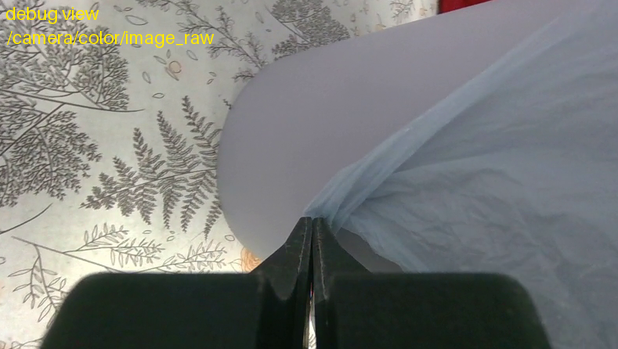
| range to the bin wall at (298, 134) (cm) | 19 |
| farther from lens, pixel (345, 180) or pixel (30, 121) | pixel (30, 121) |
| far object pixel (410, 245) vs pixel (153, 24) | pixel (153, 24) |
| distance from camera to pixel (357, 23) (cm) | 32 |
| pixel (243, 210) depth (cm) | 23 |
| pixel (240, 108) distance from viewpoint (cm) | 24 |
